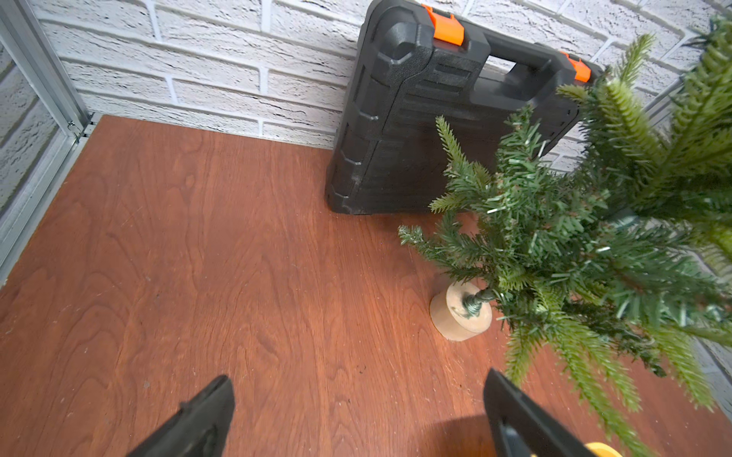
**What's the straight-line gap from fingertip to the black case at pixel (418, 78)?**
About 27.3 centimetres

